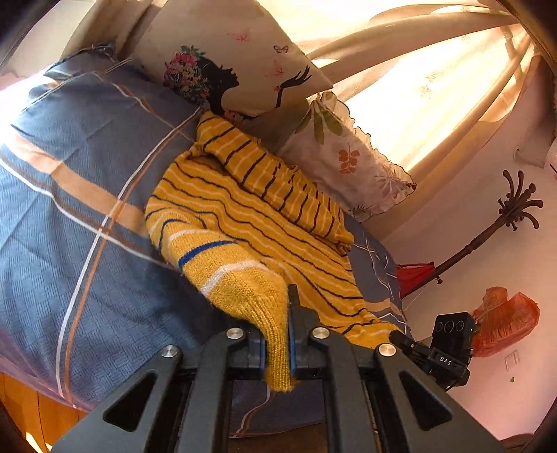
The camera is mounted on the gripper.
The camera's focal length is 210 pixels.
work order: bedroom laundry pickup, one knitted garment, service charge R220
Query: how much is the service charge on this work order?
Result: The service charge is R220.
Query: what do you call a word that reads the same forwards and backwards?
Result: a palindrome
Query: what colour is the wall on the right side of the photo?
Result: The wall is a pale, off-white pinkish colour.
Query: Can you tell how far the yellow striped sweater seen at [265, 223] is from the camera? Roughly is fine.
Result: 32 cm
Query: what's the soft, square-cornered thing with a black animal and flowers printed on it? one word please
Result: pillow
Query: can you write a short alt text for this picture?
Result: A striped knit garment lies spread out on a bed with printed pillows, seen from behind a black gripper.
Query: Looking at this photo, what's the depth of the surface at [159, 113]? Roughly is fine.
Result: 28 cm
